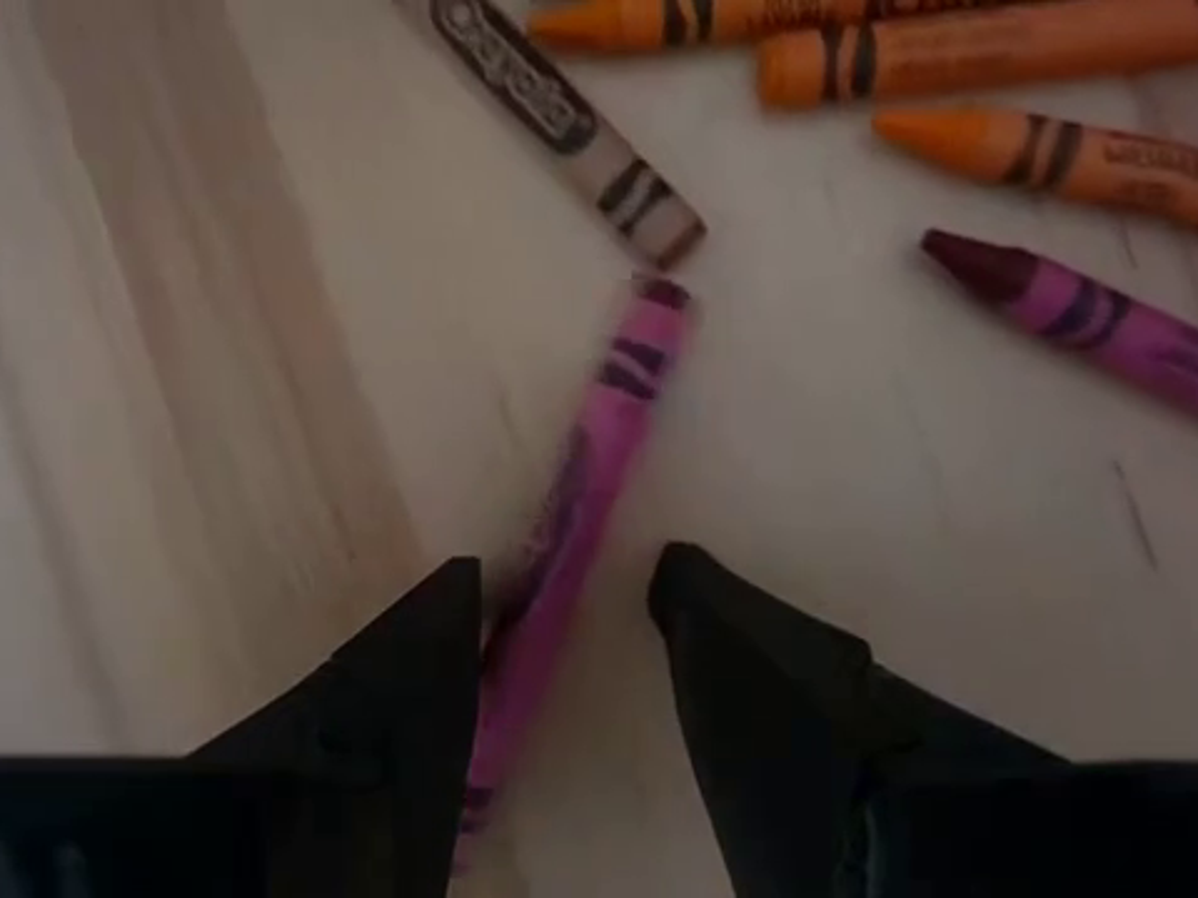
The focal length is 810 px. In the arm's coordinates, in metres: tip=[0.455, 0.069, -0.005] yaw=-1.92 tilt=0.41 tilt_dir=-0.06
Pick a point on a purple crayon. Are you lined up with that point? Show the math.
Purple crayon: pixel (525, 627)
Going straight down, the gripper lands at: (592, 597)
Error right in the picture ~ -0.008 m
Error up in the picture ~ -0.003 m
Picture right, in the arm's axes = (cos(yaw), sin(yaw)) = (cos(-1.92), sin(-1.92)) = (-0.342, -0.940)
Picture up, in the arm's axes = (-sin(yaw), cos(yaw)) = (0.940, -0.342)
Move = error right * picture right + error up * picture up = -0.008 * (-0.342, -0.940) + (-0.003) * (0.940, -0.342) = (0.000, 0.009) m
Goal = tip + move = (0.455, 0.069) + (0.000, 0.009) = (0.455, 0.078) m
Distance to move = sqrt(0.000**2 + 0.009**2) = 0.009 m
Lined up (within 0.02 m)? 0.009 < 0.02, so yes
